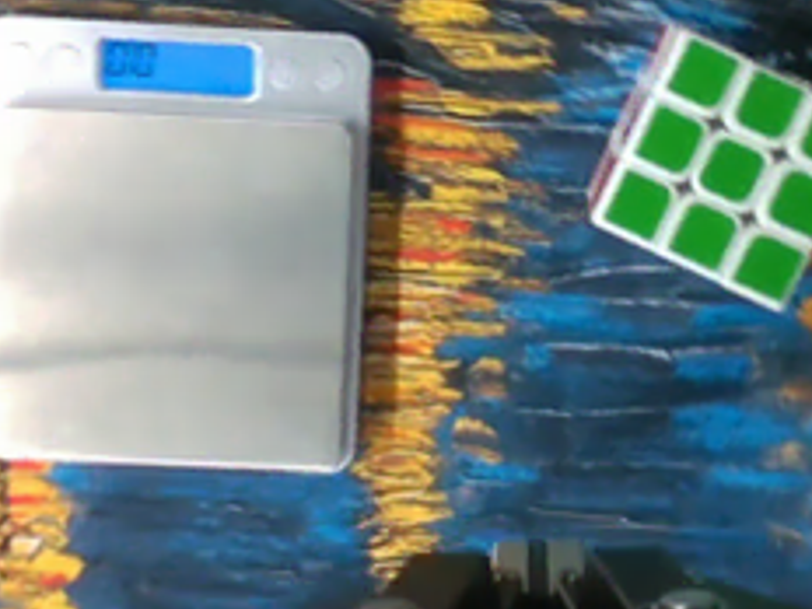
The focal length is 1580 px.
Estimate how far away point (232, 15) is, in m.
0.446
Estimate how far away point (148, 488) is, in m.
0.464
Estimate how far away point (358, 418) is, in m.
0.463
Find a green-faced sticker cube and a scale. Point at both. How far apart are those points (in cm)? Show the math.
Green-faced sticker cube: at (729, 169), depth ≈ 40.0 cm
Scale: at (169, 236), depth ≈ 44.0 cm
Offset across the image ≈ 15.3 cm
Depth offset = 44.0 - 40.0 = 4.0 cm
Distance = √(offset across the image² + depth offset²) = √(15.3² + 4.0²) = 15.8 cm
